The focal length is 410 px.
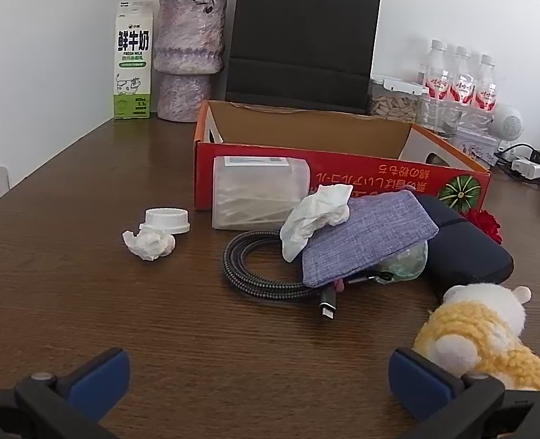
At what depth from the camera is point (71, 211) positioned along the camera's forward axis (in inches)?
15.07

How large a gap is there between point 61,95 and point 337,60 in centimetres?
61.3

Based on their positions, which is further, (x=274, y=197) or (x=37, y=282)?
(x=274, y=197)

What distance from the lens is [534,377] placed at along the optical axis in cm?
16.6

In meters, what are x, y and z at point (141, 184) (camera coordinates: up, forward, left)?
(0.042, 0.458, 0.149)

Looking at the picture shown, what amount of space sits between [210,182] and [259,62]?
15.98 inches

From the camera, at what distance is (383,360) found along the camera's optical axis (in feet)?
0.807

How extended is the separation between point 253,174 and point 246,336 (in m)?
0.146

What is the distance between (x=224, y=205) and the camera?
354 millimetres

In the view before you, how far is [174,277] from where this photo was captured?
11.93 inches

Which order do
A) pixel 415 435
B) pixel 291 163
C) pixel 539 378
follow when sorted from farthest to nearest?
pixel 291 163 → pixel 539 378 → pixel 415 435

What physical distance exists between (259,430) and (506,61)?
3.070 feet

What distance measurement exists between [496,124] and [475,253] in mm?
625

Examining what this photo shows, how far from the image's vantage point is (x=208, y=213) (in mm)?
401

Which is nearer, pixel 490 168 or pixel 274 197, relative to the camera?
pixel 274 197

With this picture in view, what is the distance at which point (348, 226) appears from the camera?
0.310m

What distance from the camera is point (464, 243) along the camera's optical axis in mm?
324

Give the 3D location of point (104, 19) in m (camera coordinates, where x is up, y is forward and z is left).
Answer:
(0.438, 0.755, 0.352)

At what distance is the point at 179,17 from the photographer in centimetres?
64.9

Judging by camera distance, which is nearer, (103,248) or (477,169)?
(103,248)

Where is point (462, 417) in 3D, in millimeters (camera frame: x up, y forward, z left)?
(-40, 70, -40)

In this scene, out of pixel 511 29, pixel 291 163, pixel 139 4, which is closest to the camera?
pixel 291 163

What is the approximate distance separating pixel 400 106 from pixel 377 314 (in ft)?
1.790
